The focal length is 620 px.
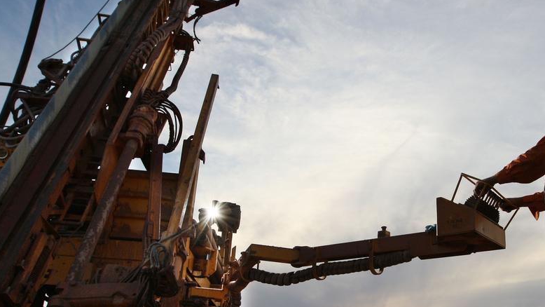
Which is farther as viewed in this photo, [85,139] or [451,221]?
[85,139]

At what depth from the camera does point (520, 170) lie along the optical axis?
3.98 m

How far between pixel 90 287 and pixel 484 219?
305 centimetres

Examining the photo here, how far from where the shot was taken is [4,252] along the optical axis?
5.33 m

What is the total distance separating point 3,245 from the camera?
17.6 feet

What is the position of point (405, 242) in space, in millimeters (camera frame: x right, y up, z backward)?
(1030, -688, -4725)

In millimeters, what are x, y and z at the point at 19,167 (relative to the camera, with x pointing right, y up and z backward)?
(-2355, -137, -5920)

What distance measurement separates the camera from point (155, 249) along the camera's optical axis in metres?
4.82

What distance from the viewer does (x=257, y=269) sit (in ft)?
17.9

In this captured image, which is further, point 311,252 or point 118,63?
point 118,63

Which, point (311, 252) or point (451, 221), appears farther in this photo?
point (311, 252)

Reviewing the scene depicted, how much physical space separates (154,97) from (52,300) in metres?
3.55

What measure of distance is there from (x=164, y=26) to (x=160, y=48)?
1.22 ft

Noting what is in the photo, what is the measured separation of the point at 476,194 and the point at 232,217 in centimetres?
316

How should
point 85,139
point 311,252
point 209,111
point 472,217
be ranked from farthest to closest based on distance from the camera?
point 209,111, point 85,139, point 311,252, point 472,217

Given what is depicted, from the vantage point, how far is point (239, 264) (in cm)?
549

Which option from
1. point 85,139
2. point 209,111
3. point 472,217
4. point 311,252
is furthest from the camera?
point 209,111

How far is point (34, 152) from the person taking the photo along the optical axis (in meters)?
6.18

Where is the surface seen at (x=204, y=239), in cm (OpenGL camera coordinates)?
(-85, -108, -779)

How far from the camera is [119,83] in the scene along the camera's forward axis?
308 inches

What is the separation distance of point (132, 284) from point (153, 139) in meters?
3.57

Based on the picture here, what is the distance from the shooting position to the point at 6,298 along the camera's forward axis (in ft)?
16.7

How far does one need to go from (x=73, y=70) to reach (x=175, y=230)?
217 centimetres
